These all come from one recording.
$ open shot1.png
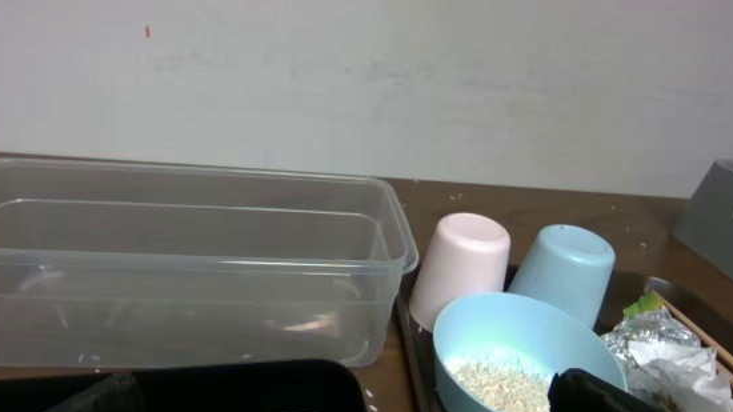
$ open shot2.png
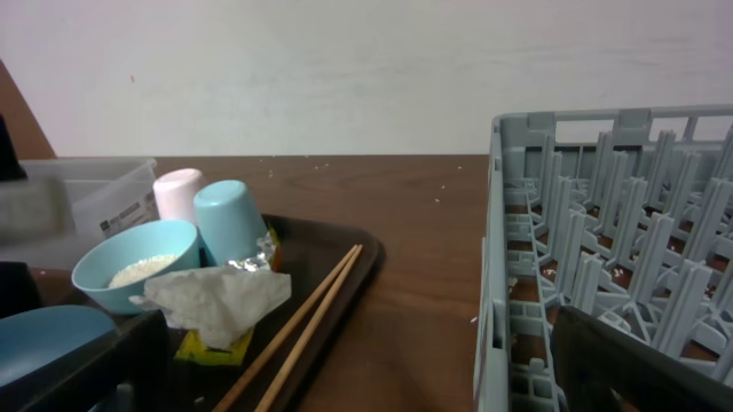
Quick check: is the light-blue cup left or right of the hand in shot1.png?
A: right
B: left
A
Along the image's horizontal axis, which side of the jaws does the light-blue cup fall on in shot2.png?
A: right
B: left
B
